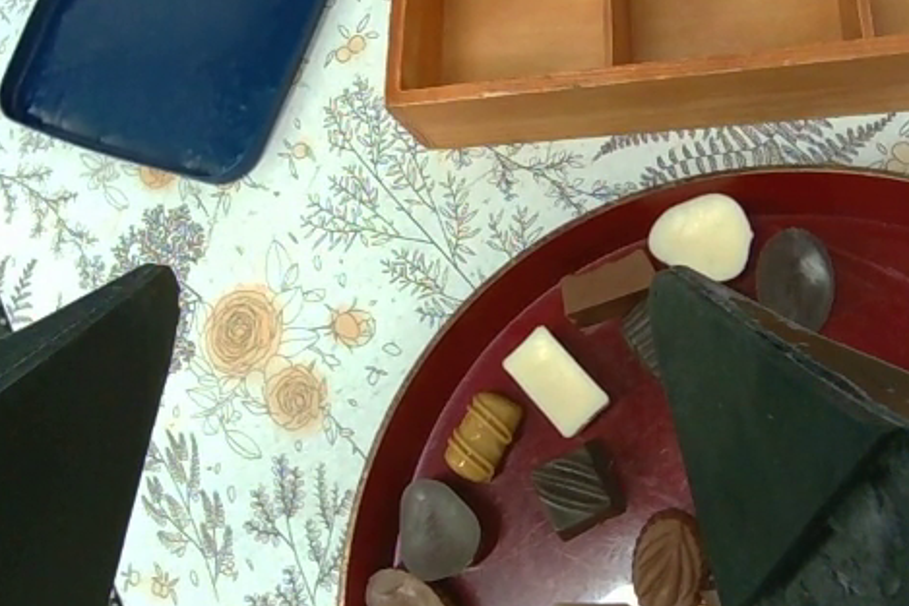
Sliding a ruler held flat across the picture from its top edge downward, which of the dark ridged square chocolate near (576, 484) or the blue lid near (177, 10) does the ruler reach first?
Answer:
the blue lid
Suppose the blue lid near (177, 10) leans over sideways onto the dark ridged square chocolate near (576, 484). Which side of the blue lid near (177, 10) should be propped, left or right, camera's view?
Answer:
right
Which side edge of the image does the dark ridged square chocolate near (576, 484) fail to be nearer to than the blue lid near (177, 10), left or right?
Answer:
left
Would it be accurate to say the dark ridged square chocolate near (576, 484) is farther from the camera than the blue lid near (177, 10)?
Answer:
no
